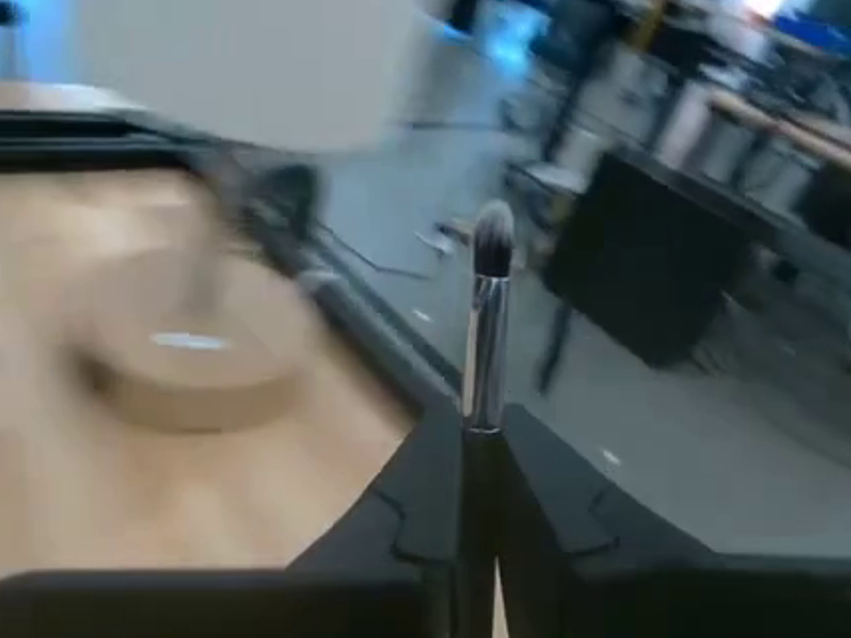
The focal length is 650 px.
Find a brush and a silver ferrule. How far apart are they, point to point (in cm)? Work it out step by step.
Brush: at (489, 383), depth ≈ 9.8 cm
Silver ferrule: at (489, 294), depth ≈ 9.6 cm
Offset in the image plane ≈ 1.3 cm
Depth offset = 9.8 - 9.6 = 0.2 cm
Distance = √(offset in the image plane² + depth offset²) = √(1.3² + 0.2²) = 1.3 cm
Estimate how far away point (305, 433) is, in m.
0.377
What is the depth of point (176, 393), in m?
0.333
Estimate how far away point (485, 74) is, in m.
4.639
